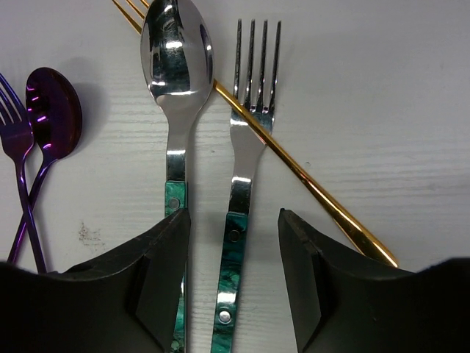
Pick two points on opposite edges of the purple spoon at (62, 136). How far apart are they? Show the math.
Real size ≈ 2.5 cm
Opposite edges: (35, 138), (79, 136)
Size in the image = √((79 - 35)² + (138 - 136)²) = 44 px
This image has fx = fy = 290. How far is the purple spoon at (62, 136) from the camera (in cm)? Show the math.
Distance = focal length × real size / size in the image = 290 × 2.5 / 44 = 16.5 cm
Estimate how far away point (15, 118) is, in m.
0.176
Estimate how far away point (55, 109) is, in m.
0.158
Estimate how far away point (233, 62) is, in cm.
16.2
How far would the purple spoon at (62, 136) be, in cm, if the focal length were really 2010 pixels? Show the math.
Distance = focal length × real size / size in the image = 2010 × 2.5 / 44 = 114.2 cm
